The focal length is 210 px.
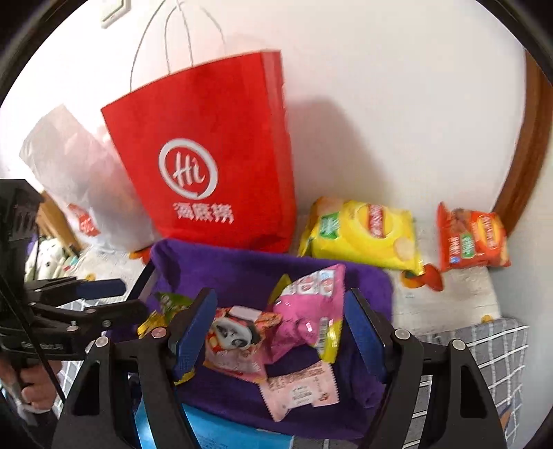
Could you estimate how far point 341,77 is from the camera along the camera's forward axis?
23.1cm

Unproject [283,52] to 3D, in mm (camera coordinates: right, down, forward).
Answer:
(3, -256, 217)

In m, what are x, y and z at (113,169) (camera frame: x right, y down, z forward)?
(-0.285, -0.112, 0.266)

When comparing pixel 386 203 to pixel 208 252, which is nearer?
pixel 208 252

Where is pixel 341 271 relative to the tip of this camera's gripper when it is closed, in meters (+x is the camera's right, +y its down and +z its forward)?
(0.064, 0.004, 0.093)

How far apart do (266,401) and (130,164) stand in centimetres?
33.6

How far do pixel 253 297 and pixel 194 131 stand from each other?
0.700ft

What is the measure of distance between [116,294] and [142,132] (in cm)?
18.5

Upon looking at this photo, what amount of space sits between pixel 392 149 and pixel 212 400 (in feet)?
1.395

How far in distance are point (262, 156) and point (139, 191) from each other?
208mm

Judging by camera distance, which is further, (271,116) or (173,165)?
(173,165)

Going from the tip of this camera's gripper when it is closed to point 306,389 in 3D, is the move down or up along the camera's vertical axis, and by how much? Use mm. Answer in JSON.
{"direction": "down", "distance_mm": 117}

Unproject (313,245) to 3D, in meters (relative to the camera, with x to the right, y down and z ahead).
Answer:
(0.044, 0.014, 0.288)

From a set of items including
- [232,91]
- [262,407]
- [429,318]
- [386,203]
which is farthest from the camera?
[386,203]

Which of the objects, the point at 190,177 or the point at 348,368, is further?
the point at 190,177

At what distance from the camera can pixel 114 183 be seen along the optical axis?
0.882 feet

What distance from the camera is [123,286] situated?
0.172m

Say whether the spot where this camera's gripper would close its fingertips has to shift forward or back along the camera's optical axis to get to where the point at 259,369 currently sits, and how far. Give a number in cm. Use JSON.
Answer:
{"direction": "forward", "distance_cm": 5.3}

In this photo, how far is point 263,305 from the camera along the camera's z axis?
26.1 centimetres

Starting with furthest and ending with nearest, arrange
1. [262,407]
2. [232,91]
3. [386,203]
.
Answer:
[386,203], [262,407], [232,91]

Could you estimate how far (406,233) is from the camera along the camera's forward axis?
0.939ft

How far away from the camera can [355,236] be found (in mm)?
283

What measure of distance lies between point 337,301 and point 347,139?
241 mm

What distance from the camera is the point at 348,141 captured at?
11.77 inches

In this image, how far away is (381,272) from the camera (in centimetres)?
25.3

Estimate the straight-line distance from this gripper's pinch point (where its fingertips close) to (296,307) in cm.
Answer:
7.4

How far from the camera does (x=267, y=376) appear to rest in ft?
0.637
